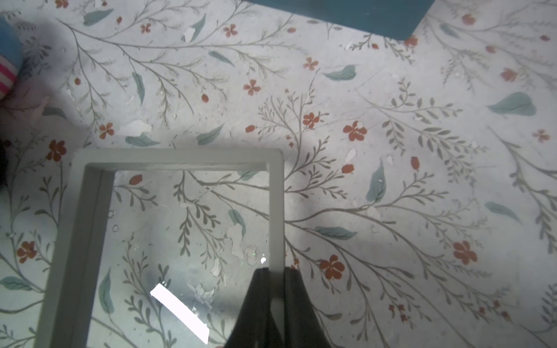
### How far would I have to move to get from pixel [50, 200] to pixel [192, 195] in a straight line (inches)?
~4.8 in

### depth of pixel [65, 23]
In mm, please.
204 mm.

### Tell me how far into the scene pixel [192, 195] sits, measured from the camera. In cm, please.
Its depth is about 15.3 cm.

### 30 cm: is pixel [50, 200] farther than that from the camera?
No.

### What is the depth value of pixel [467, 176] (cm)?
Its depth is about 14.3 cm.

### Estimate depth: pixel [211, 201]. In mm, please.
It's 151 mm away.

